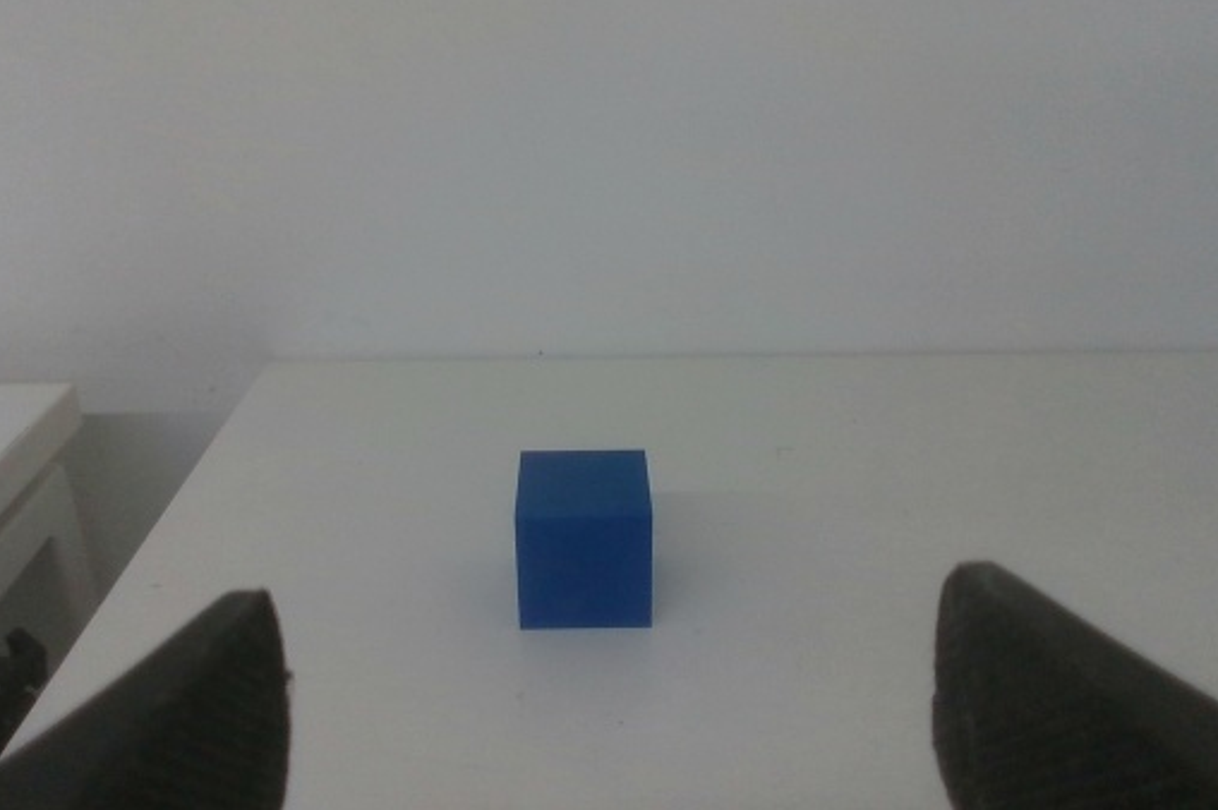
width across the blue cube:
2 inches
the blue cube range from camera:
16 inches
